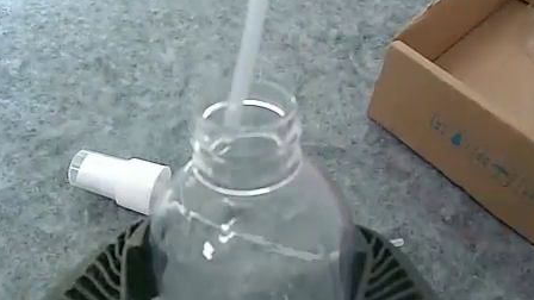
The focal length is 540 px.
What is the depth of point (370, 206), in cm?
25.0
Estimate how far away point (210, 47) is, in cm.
30.3
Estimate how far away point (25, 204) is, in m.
0.240
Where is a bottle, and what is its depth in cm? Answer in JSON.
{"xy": [253, 230], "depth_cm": 11.0}
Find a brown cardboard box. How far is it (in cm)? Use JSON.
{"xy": [461, 91], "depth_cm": 23.3}
